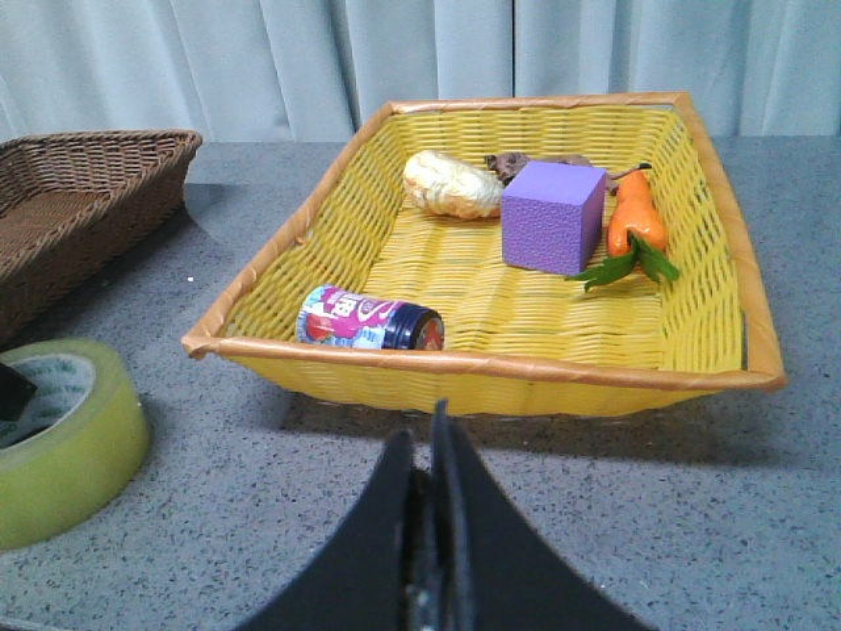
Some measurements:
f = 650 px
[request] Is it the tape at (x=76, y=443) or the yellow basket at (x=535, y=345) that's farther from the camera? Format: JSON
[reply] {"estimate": "yellow basket"}
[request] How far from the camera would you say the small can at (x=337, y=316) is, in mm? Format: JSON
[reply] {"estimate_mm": 372}
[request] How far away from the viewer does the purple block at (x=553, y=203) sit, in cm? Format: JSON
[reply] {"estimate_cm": 44.4}
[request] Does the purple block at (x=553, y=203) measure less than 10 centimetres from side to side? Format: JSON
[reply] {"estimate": true}
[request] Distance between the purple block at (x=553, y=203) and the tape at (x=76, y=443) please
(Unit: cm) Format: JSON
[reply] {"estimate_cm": 32.0}
